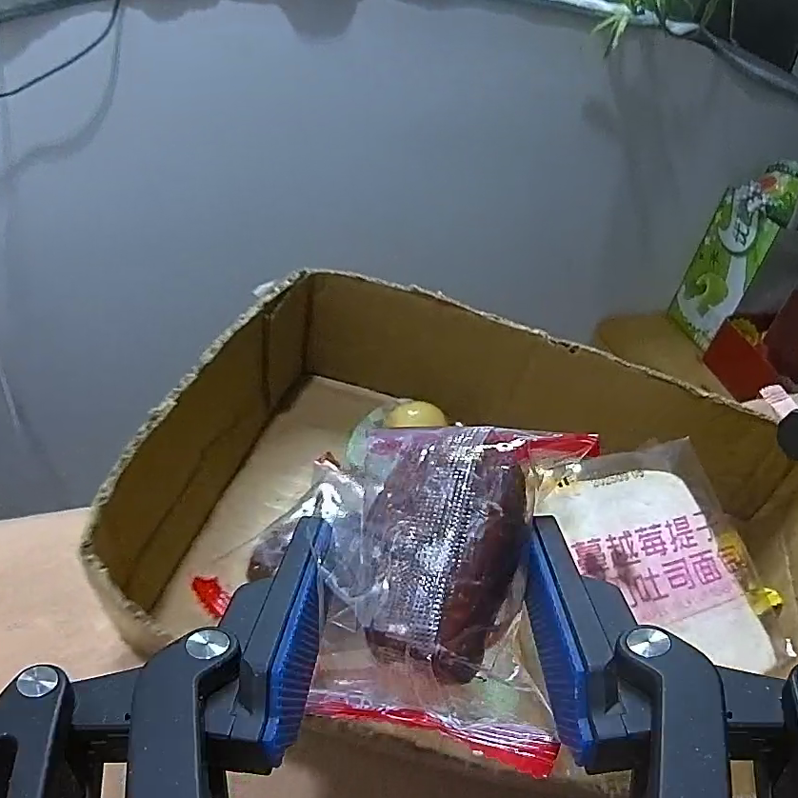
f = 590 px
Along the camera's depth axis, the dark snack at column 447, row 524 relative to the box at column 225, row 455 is closer.
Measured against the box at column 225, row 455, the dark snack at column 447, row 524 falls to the right in the image.
